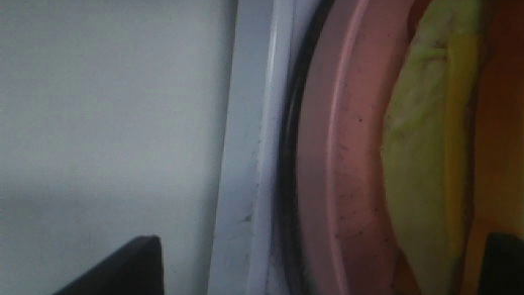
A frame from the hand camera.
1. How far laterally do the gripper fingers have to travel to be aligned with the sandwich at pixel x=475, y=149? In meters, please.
Right: 0.058m.
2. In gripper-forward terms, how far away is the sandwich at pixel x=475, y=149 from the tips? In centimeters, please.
7.2cm.
